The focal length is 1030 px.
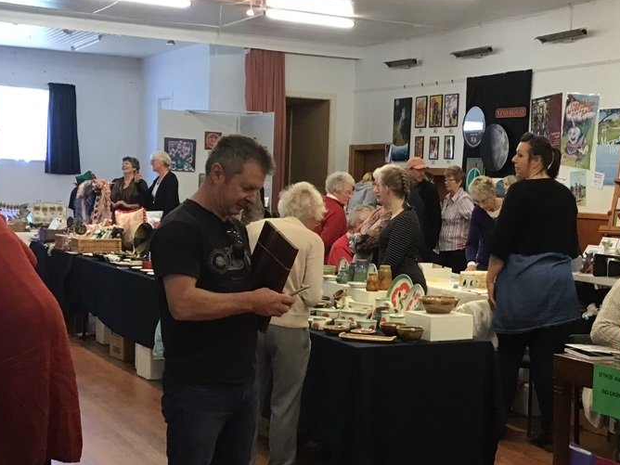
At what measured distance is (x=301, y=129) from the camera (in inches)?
611

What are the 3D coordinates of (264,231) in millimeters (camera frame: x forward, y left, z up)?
(3153, 135, 2)

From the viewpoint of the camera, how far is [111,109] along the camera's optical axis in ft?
57.3

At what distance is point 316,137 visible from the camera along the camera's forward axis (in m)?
15.1

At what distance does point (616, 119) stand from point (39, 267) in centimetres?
570

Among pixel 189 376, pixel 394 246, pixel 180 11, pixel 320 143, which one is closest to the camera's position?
pixel 189 376

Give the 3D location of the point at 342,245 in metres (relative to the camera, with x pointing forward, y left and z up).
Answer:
(6.26, -0.20, -0.08)

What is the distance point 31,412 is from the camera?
358cm

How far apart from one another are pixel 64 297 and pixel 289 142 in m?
7.19

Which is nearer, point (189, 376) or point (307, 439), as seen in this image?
point (189, 376)

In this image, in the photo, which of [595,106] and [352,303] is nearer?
[352,303]

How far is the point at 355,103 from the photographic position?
14.9 meters

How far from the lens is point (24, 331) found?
3.53 m

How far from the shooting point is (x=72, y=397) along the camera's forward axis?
378 cm

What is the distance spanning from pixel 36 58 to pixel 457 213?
991 cm

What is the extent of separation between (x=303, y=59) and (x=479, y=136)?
11.9 feet

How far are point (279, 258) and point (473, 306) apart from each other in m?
2.74

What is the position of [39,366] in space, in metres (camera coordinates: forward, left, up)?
(3.58, 0.92, -0.46)

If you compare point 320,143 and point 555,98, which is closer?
point 555,98

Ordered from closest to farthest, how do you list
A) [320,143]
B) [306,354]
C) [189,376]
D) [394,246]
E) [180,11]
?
[189,376]
[306,354]
[394,246]
[180,11]
[320,143]

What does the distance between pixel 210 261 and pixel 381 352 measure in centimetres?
140

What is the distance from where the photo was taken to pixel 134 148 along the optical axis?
17.7 m

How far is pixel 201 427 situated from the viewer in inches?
124
